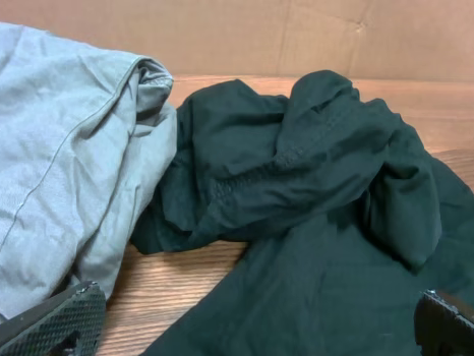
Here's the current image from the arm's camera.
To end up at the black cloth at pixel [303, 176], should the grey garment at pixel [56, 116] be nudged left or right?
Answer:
right
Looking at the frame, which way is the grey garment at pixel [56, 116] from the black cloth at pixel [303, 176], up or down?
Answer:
up
